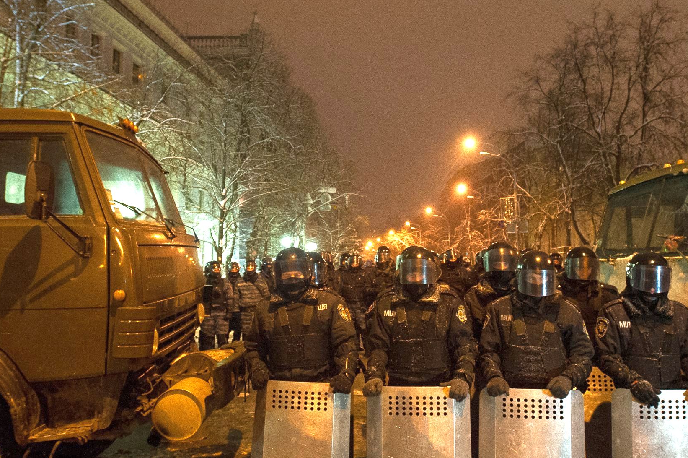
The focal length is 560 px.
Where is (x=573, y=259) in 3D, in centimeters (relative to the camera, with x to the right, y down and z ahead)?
(240, 31, 579)

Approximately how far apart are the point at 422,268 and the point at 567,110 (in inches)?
762

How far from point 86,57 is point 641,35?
19.5 meters

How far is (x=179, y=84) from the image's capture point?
2334 cm

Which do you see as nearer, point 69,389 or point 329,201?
point 69,389

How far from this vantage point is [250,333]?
14.8 feet

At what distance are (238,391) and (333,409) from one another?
1.72m

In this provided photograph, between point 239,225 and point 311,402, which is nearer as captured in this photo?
point 311,402

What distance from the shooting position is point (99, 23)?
24.5 m

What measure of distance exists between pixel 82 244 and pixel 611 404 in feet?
12.4

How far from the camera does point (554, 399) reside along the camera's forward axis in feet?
12.4

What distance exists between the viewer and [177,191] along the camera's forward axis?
2403 centimetres

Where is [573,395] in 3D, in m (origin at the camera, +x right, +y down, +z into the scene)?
(1.56, 1.12, 3.78)

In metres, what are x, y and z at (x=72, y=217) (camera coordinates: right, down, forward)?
(-1.81, -0.08, 3.87)

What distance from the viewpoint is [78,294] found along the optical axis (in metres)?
3.80

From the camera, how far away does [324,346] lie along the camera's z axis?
14.4 ft

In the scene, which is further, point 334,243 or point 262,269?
point 334,243

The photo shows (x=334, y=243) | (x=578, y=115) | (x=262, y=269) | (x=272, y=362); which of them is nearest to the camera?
(x=272, y=362)

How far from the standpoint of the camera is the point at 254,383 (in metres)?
4.12

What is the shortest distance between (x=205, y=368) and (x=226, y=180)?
67.8 ft

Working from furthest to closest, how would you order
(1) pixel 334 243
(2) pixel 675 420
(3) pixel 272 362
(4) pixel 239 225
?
1. (1) pixel 334 243
2. (4) pixel 239 225
3. (3) pixel 272 362
4. (2) pixel 675 420

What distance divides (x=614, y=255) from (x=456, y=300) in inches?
96.3

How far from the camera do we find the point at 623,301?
4317 millimetres
